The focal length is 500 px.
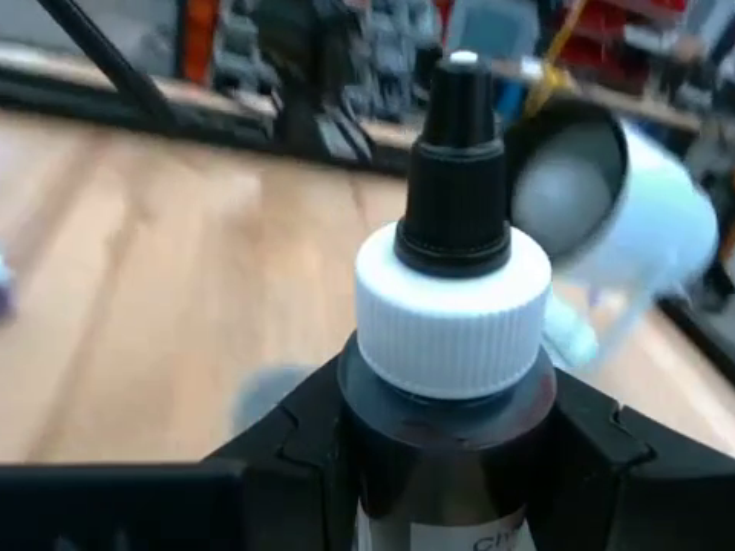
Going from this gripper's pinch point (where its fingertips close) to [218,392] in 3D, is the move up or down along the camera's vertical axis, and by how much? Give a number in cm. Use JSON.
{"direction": "down", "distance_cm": 4.6}

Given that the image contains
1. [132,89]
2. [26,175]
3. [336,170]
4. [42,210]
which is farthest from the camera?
[336,170]

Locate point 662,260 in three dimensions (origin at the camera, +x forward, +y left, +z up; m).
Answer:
(0.297, -0.181, 0.009)

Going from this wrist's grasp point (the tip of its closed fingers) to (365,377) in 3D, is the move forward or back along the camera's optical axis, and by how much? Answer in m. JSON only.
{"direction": "back", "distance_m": 0.028}

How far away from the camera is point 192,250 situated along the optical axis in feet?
1.23

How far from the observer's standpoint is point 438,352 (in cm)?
6.8

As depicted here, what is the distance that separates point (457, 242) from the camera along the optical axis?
0.07 m

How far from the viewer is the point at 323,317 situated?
1.150 ft

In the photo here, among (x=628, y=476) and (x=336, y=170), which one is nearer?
(x=628, y=476)

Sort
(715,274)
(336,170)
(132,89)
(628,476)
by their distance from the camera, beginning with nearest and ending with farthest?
(628,476) → (132,89) → (336,170) → (715,274)

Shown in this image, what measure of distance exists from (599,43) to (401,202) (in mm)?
3965

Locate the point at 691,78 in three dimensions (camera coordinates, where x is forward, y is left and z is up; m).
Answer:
(3.373, -2.262, 1.375)

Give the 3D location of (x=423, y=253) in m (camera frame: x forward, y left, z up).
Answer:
(0.069, -0.008, 0.003)

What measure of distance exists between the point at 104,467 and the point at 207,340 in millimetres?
282

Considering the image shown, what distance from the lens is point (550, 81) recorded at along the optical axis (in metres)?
2.03

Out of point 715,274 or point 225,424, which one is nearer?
point 225,424

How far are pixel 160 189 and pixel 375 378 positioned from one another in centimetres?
40.5

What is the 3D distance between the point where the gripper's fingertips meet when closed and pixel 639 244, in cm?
22.2

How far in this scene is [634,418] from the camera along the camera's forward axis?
0.07 m

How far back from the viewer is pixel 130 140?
1.603 ft

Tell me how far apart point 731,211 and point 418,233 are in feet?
9.72

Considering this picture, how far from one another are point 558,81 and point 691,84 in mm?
2007

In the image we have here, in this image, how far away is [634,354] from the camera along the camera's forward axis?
415mm

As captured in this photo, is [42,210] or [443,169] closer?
[443,169]

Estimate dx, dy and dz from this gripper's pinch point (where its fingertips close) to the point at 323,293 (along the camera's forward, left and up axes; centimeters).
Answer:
(26.5, 4.7, 0.6)

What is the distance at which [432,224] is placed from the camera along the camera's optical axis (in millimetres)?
68

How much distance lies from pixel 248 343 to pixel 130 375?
69 mm
